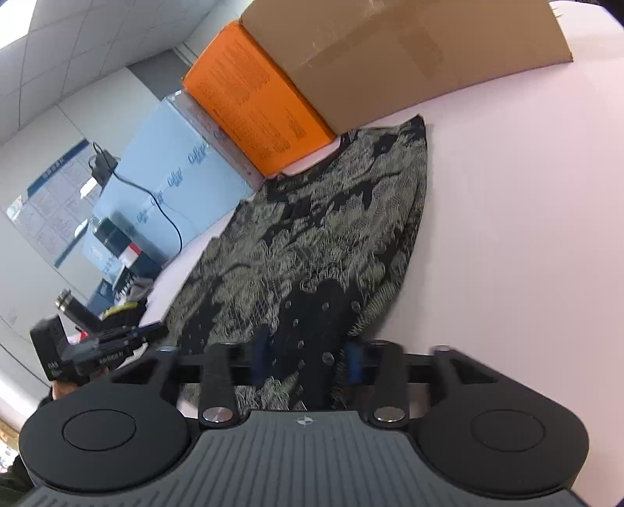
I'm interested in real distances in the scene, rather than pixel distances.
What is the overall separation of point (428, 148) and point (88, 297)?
279.9 centimetres

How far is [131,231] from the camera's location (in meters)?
0.725

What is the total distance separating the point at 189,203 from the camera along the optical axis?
634 mm

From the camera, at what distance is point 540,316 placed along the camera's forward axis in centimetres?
9.8

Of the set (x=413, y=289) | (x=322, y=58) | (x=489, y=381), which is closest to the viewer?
(x=489, y=381)

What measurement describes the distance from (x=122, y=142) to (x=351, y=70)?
10.779ft

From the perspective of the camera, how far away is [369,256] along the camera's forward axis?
17.8 centimetres

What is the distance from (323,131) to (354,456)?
0.506m

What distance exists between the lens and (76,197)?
84.95 inches

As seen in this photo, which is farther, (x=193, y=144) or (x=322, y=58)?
(x=193, y=144)

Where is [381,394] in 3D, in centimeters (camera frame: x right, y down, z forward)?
(1.9, 3.3, 6.4)

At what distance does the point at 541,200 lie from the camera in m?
0.132

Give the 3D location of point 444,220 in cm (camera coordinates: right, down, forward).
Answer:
(9.8, -2.8, 18.4)

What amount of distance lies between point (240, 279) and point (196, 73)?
445 millimetres

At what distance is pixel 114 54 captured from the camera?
2.214 meters

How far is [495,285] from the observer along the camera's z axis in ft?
0.416

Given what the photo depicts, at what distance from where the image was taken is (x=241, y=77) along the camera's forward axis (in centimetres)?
44.3

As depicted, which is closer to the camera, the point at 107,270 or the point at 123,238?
the point at 123,238

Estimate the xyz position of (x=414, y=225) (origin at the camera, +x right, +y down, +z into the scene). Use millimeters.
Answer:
(79, -25, 192)

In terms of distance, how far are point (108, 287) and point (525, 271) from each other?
137.4 cm

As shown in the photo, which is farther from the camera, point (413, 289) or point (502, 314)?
point (413, 289)

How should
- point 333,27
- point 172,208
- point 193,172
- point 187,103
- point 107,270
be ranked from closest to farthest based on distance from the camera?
point 333,27 → point 187,103 → point 193,172 → point 172,208 → point 107,270

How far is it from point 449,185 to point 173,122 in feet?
1.733
